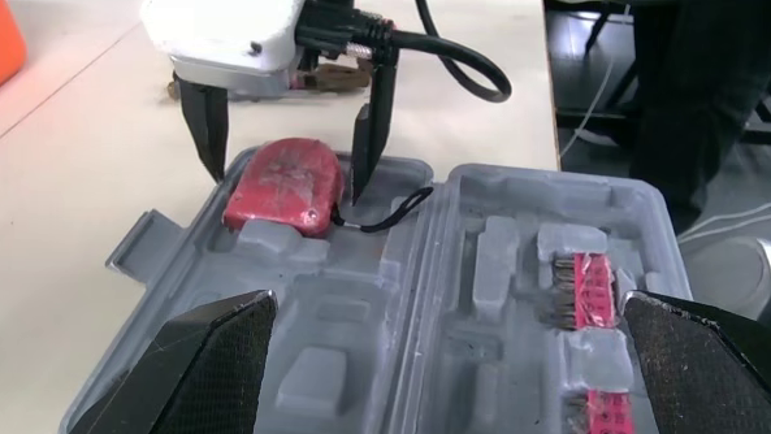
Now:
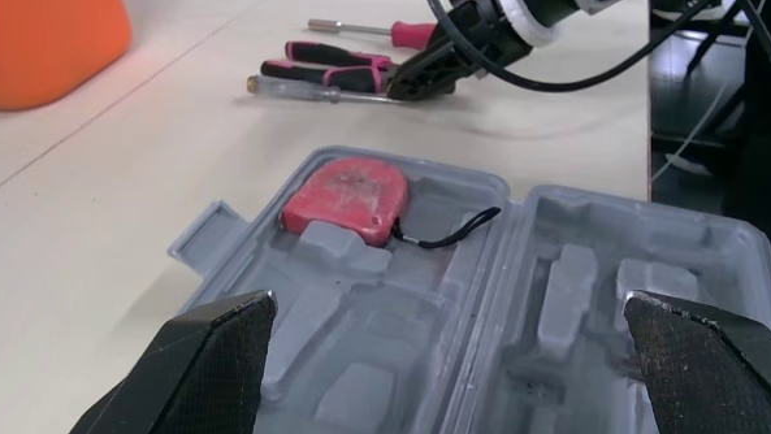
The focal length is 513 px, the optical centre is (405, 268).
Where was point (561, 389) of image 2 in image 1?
[498, 346]
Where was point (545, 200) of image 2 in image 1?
[467, 179]
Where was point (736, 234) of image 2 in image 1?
[635, 192]
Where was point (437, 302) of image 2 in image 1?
[377, 282]
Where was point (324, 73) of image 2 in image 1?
hidden
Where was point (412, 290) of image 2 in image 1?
[353, 274]
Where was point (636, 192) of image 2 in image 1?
[547, 164]
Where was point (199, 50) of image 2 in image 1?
[104, 59]
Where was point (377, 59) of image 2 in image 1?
hidden
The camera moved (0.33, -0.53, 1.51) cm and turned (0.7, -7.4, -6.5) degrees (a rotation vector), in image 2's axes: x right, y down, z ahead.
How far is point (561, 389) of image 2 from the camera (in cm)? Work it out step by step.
Same point in image 1: (498, 346)
Lens distortion: small
With the camera's turn undone = (498, 346) rotated by (-0.7, 7.4, 6.5) degrees = (558, 369)
Disparity in y = 369 - 389 = -20 px
Pixels from centre = 369 - 268 = 101 px
Depth = (focal length × move down - pixels from centre × move ahead) / disparity = (513 × (-0.53) - 101 × 1.51) / (-20) = (-271.89 - 152.51) / (-20) = -424.4 / (-20) = 21.2 cm
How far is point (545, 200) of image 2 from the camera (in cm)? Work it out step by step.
Same point in image 1: (467, 179)
Lens distortion: small
With the camera's turn undone = (467, 179) rotated by (-0.7, 7.4, 6.5) degrees = (545, 195)
Disparity in y = 195 - 200 = -5 px, too small to triangulate
Depth by eye ≈ 27.4 cm
